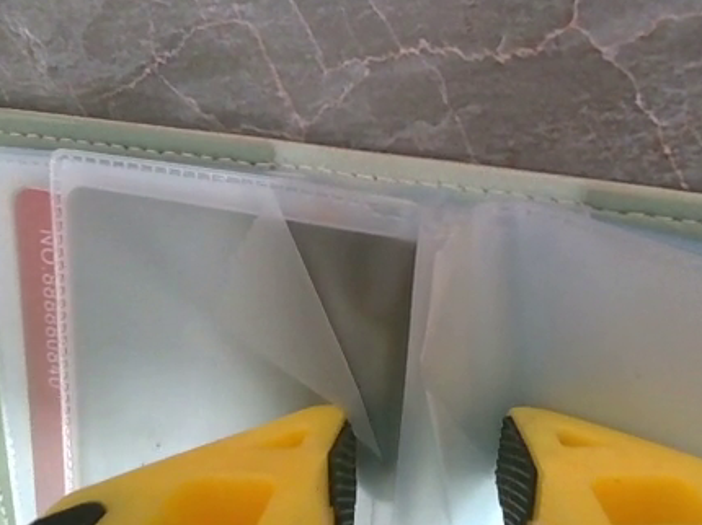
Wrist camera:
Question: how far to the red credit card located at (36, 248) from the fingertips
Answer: Roughly 7.3 cm.

